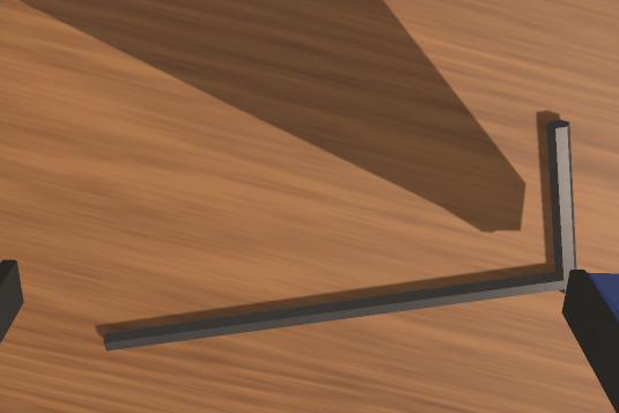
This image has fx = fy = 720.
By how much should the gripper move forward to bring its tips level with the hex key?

Roughly 10 mm.

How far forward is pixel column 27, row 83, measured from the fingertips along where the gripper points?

Roughly 14 mm.

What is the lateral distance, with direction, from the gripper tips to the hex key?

19 mm to the right.

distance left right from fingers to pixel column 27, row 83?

41 mm to the left.

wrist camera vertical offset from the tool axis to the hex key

9 mm down.

